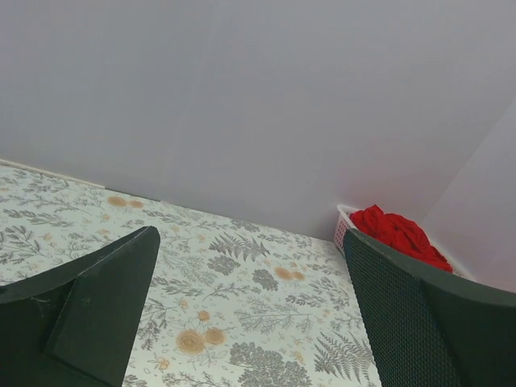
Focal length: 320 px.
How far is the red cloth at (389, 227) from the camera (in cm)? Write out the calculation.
Actual span ≈ 25.0 cm
Opposite edges: (356, 211), (439, 253)
Span in pixels = √((439 − 356)² + (253 − 211)²) = 93 px
Distance = focal length × actual span / span in pixels = 320 × 25.0 / 93 = 86.0 cm
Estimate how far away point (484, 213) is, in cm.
86.7
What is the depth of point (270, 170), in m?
0.803
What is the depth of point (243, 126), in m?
0.729
